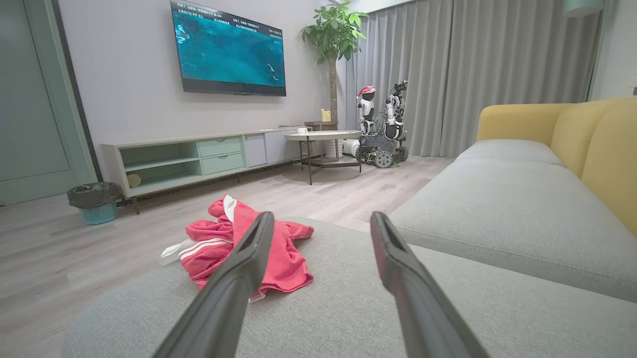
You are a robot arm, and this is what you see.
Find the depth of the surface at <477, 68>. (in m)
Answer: approx. 2.973 metres
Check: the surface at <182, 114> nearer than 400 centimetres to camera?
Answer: yes
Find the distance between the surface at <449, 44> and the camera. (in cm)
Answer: approx. 308.8 centimetres
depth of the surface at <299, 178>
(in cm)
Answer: approx. 254.8 centimetres
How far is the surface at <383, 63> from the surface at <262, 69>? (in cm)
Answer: approx. 196.6 centimetres
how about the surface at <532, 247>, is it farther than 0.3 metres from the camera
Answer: yes
